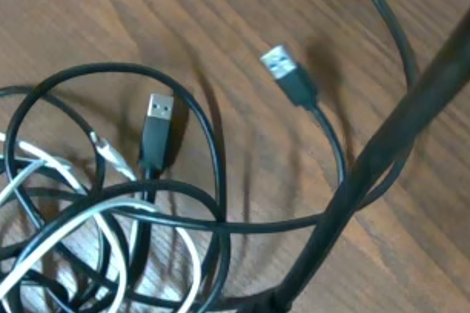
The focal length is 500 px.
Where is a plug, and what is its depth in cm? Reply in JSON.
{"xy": [155, 138], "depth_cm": 26.9}
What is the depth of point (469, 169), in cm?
26.4
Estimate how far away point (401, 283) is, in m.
0.264
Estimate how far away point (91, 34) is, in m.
0.286
